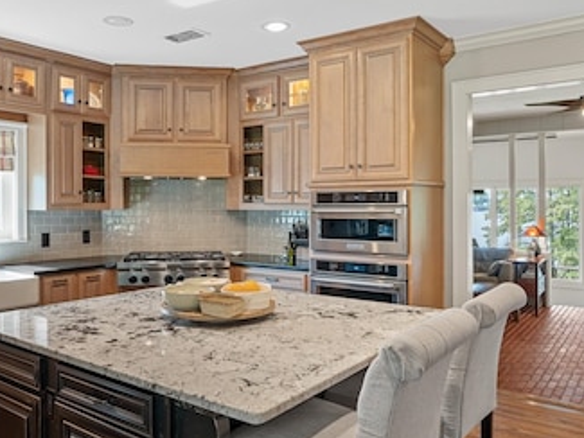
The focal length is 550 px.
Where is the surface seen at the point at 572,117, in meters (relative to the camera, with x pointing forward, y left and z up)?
(7.73, -3.82, 1.40)

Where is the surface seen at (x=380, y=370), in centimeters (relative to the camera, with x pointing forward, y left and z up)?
(137, -21, -37)

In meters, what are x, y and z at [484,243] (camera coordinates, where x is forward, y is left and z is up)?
(9.30, -3.15, -0.39)

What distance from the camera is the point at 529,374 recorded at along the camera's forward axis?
4.58m

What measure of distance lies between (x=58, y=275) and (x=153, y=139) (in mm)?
1371

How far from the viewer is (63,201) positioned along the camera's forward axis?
4.31 m

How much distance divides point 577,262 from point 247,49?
271 inches

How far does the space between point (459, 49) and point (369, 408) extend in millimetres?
3208

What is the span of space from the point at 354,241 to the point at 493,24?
1.67 m

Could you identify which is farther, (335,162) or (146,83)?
(146,83)

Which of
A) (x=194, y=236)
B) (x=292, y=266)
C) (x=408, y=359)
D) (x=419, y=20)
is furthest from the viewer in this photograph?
(x=194, y=236)

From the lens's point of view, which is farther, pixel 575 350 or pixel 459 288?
pixel 575 350

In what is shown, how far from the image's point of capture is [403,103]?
11.6ft

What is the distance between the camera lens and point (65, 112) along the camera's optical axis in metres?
4.29

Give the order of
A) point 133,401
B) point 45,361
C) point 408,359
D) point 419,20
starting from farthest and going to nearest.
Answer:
1. point 419,20
2. point 45,361
3. point 133,401
4. point 408,359

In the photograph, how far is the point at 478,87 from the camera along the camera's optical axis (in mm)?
3892

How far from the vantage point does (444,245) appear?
4.00m

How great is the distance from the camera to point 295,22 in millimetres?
3485

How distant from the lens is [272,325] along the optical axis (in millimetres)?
2173

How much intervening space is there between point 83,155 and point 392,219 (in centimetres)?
264

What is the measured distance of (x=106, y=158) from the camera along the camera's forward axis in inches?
183

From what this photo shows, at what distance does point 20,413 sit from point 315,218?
246cm

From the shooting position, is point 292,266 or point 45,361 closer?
point 45,361
